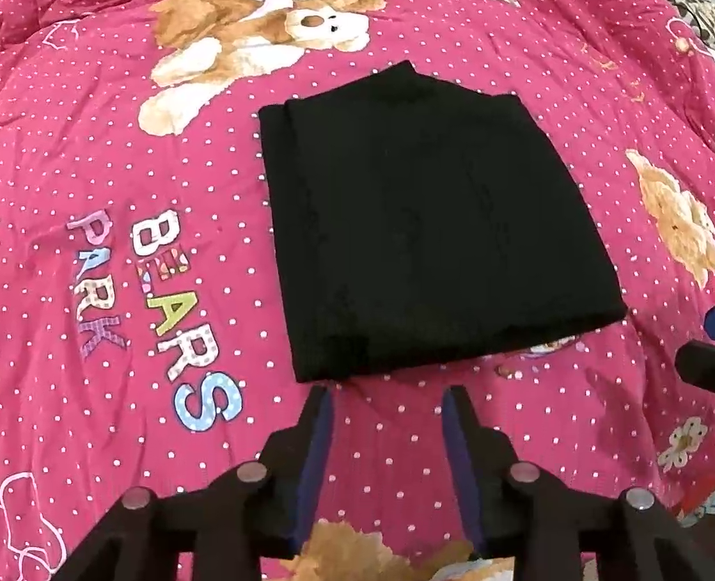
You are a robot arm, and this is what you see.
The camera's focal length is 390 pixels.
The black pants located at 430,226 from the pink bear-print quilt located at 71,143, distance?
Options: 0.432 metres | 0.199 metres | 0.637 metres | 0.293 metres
0.293 metres
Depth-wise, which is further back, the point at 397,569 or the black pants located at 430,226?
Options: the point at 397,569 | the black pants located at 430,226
the black pants located at 430,226
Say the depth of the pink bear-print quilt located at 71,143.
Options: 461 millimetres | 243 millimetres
243 millimetres
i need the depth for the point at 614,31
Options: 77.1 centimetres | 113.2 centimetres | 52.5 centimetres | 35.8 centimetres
35.8 centimetres
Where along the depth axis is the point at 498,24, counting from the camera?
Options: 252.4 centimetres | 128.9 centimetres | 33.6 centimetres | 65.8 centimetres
33.6 centimetres
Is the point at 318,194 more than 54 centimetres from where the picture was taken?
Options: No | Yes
No
